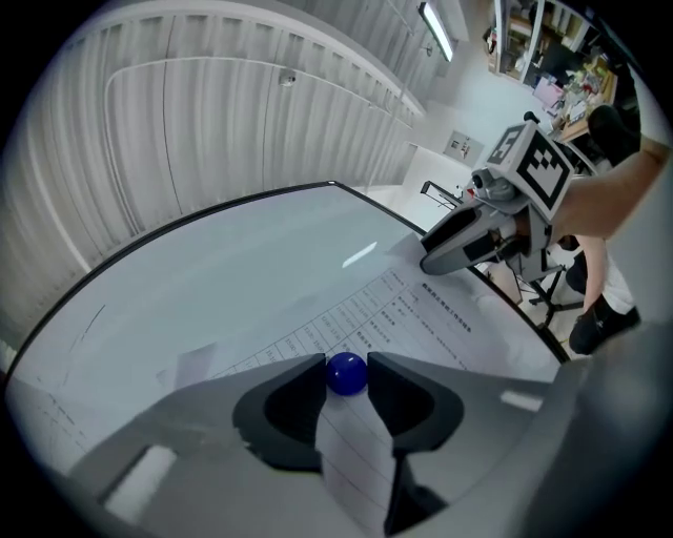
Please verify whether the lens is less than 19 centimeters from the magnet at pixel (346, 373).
yes
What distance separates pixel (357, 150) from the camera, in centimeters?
Somewhere near 176.7 centimeters.
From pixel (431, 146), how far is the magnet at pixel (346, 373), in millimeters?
~3305 millimeters
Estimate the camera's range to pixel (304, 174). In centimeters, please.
About 153.9 centimeters.
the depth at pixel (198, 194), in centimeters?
Maybe 91.7 centimeters.
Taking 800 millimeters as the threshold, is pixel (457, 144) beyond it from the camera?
yes
